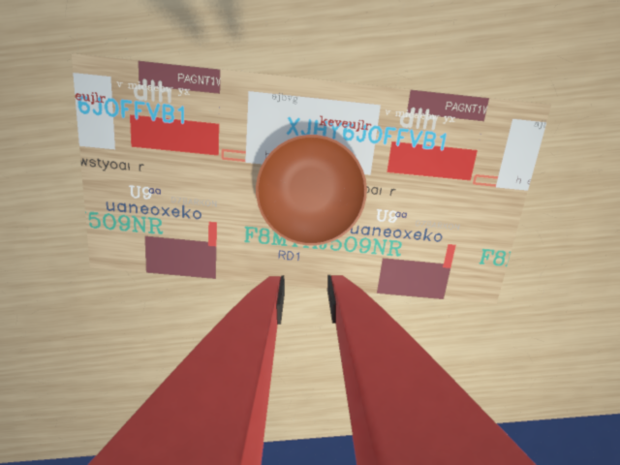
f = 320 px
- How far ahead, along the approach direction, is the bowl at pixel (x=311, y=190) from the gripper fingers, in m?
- about 0.284 m
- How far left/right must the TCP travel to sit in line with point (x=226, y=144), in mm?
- left 97 mm
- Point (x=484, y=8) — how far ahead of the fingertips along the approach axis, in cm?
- about 28.8 cm
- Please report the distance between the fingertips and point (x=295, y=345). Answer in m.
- about 0.369 m
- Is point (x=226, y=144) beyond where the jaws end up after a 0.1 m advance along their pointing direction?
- yep
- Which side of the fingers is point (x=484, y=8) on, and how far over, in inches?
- right 8.0 in
